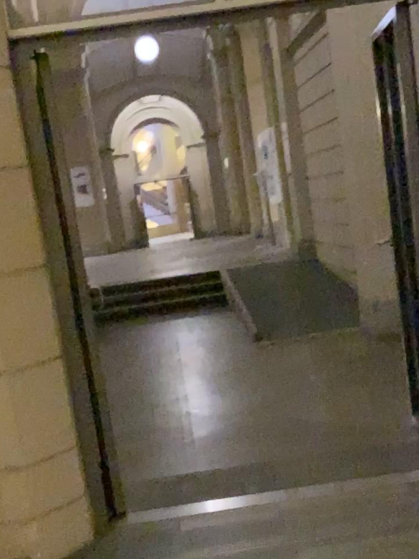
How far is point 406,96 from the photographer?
14.4 ft

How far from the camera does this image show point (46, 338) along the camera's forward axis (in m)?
3.90

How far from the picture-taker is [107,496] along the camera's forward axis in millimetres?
4336

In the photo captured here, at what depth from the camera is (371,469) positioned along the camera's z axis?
4452 mm

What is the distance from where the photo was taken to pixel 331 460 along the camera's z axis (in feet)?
15.3
